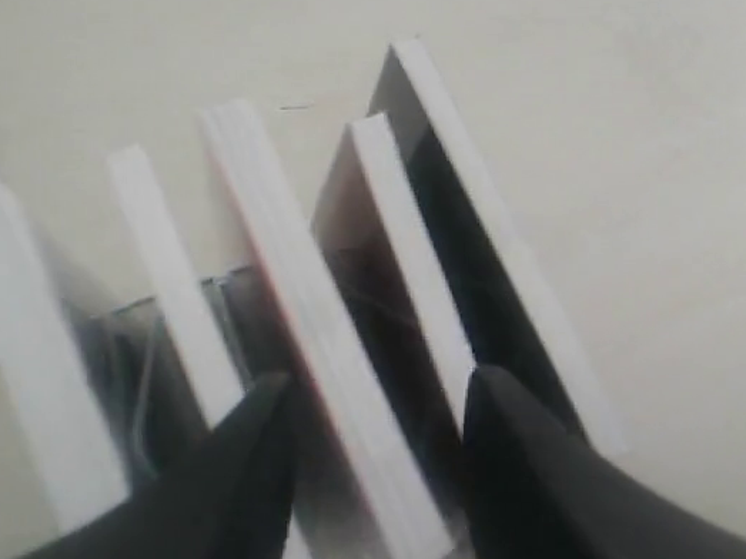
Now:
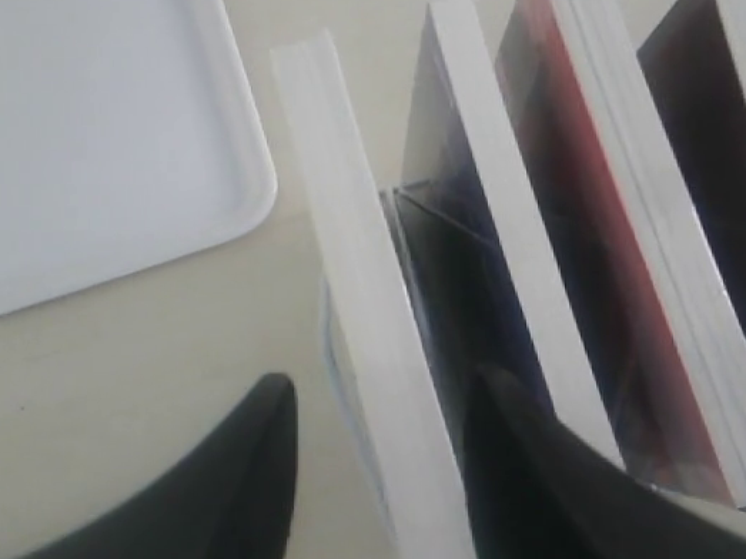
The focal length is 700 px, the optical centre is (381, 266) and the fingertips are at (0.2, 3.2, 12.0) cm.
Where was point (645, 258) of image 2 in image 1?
[315, 375]
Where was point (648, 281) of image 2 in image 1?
[321, 397]
